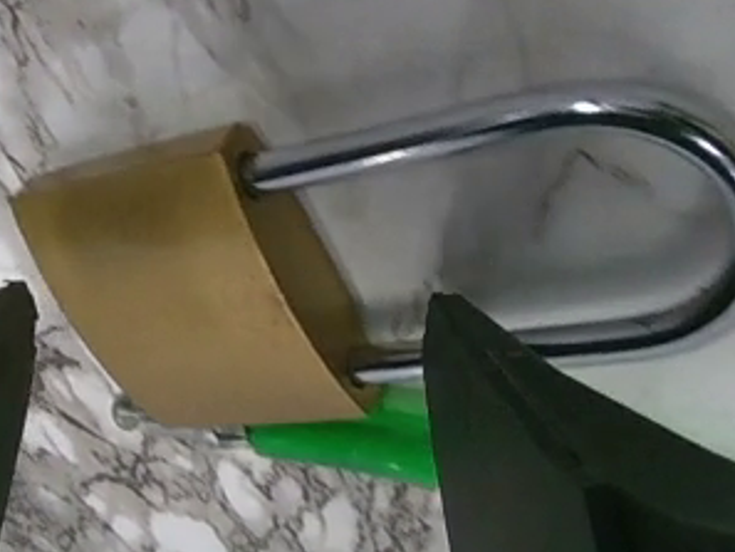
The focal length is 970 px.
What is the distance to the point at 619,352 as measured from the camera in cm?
15.5

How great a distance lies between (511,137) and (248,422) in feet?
0.25

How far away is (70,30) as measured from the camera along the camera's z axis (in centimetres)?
14.7

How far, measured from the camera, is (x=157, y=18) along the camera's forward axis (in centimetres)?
14.1

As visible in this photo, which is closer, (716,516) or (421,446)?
(716,516)

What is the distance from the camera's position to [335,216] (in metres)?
0.16

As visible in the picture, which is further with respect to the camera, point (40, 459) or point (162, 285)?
point (40, 459)

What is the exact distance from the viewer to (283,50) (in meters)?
0.14

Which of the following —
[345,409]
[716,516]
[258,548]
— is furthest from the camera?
[258,548]

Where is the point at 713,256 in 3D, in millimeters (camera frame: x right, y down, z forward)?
(49, -3, 143)

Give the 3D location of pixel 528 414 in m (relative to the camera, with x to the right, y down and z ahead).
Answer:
(0.016, 0.014, 0.099)

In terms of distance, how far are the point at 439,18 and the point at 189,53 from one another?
4.0cm

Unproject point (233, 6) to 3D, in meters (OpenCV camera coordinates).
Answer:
(-0.019, -0.039, 0.136)

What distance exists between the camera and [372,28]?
133 mm

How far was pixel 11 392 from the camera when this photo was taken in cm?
13.4

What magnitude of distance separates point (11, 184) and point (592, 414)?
120mm

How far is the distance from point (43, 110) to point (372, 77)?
0.198 ft

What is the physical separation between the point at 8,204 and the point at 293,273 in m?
0.06

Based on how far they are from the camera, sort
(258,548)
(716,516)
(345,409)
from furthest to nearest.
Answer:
(258,548) > (345,409) > (716,516)

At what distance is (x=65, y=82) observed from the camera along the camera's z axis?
0.15 meters

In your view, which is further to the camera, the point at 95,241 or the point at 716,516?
the point at 95,241

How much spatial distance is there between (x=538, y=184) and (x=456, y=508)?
0.05m

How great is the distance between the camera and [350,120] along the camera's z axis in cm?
14.4
